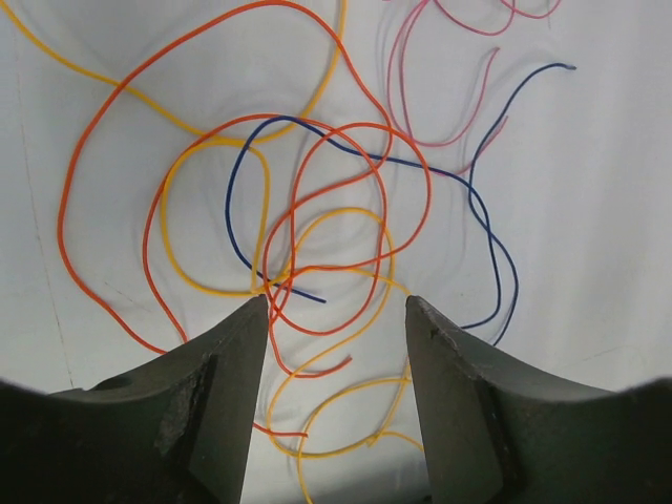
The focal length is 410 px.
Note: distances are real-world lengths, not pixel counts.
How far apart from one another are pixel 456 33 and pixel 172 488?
0.229 metres

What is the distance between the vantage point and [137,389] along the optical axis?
0.070 m

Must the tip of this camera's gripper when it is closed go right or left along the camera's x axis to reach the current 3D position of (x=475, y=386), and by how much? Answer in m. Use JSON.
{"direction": "right", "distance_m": 0.026}

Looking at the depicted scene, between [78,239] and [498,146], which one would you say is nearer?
[78,239]

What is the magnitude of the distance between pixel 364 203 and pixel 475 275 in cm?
9.4

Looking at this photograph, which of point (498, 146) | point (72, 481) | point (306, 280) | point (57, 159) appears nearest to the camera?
point (72, 481)

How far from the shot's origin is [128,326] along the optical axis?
18.5cm

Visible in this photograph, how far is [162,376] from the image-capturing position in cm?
8.0

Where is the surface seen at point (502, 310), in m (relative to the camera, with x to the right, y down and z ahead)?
(0.111, 0.038, 0.279)

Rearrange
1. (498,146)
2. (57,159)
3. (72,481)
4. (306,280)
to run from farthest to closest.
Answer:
(498,146) → (306,280) → (57,159) → (72,481)

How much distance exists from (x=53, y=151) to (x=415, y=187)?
0.550 feet

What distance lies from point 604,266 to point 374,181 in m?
0.213

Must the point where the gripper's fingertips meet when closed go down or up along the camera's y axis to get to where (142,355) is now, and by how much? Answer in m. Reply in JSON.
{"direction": "down", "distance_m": 0.029}

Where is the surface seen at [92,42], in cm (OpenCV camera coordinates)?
(-9.3, -8.0, 15.3)

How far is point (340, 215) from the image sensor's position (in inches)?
8.36

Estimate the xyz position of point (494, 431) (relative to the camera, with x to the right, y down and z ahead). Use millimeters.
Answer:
(25, 28, 65)

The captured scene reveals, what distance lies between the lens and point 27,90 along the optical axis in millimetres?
150

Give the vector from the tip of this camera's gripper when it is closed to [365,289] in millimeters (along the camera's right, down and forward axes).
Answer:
(17, 1, 81)

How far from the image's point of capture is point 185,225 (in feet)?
0.602

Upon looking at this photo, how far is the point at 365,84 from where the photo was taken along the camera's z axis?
0.200 meters

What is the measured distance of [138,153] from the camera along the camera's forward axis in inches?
6.65

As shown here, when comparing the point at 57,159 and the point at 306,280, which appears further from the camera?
the point at 306,280

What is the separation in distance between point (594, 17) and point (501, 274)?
6.52 inches

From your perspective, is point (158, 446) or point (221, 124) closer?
point (158, 446)

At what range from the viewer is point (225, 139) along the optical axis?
0.181m

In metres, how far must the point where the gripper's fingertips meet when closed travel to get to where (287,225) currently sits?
0.067

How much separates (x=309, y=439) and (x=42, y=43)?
22.7 centimetres
